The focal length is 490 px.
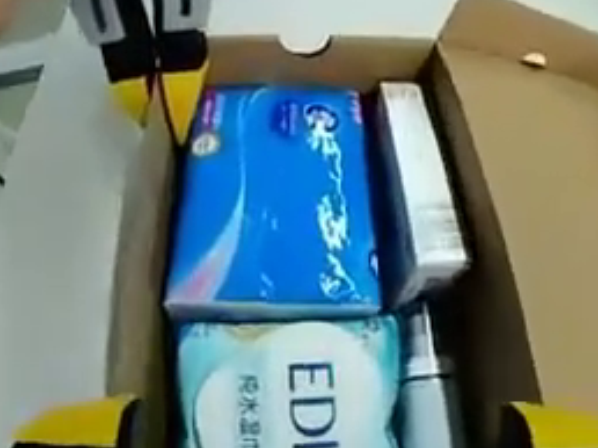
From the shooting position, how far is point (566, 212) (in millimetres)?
216

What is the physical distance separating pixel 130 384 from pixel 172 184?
0.383 feet

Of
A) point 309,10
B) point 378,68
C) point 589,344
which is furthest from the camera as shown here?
point 309,10

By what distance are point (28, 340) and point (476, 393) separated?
9.60 inches

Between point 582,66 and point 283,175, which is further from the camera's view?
point 582,66

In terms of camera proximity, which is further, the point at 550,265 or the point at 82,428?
the point at 550,265

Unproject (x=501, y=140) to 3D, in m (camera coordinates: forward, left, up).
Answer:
(0.228, -0.102, 0.041)

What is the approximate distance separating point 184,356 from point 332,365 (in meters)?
0.06

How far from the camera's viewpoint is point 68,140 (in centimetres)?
32.5

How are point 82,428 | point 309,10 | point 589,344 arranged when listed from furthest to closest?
point 309,10
point 589,344
point 82,428

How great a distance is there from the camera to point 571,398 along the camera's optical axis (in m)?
0.16

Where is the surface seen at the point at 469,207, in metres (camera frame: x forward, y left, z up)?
(0.224, -0.081, 0.007)

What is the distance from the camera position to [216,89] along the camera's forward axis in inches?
10.80

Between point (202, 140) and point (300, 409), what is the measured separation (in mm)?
146

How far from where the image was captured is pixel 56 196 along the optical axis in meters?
0.30

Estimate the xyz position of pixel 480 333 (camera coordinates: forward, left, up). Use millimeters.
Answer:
(210, -83, -51)

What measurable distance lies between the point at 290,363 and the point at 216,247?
0.06 metres

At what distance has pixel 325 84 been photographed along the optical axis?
281 mm

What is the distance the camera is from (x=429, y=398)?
0.712 ft

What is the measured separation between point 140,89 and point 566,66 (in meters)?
0.27

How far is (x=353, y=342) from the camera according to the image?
197 millimetres

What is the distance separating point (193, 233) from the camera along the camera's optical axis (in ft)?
0.74

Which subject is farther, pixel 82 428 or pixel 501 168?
pixel 501 168
